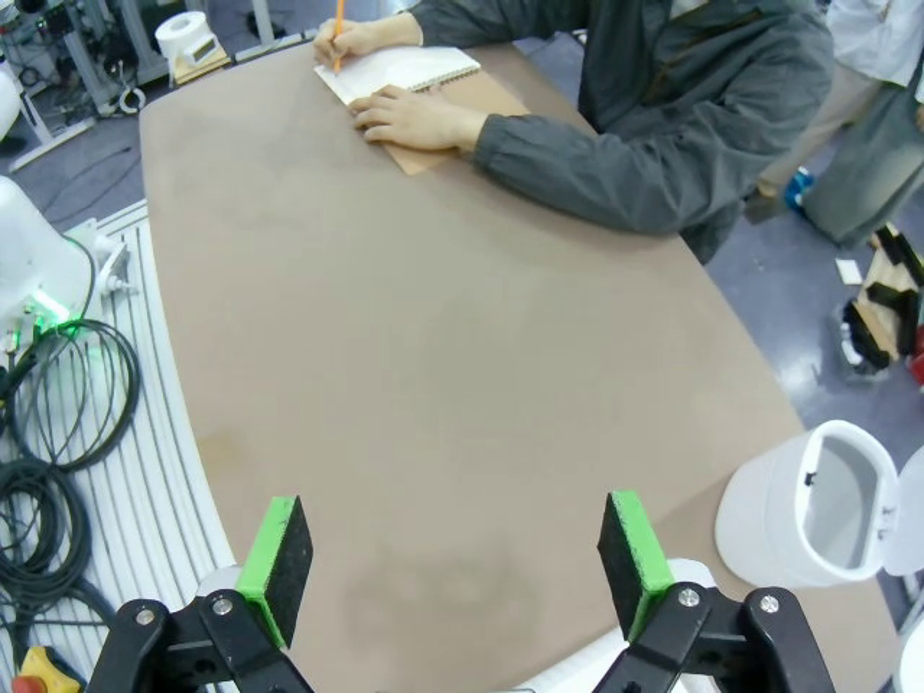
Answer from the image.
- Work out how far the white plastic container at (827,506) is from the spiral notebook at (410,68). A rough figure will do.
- The Euclidean distance from the white plastic container at (827,506) to the spiral notebook at (410,68) measures 776 millimeters.
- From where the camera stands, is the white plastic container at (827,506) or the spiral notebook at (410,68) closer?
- In this photo, of the white plastic container at (827,506) and the spiral notebook at (410,68), the one closer to the camera is the white plastic container.
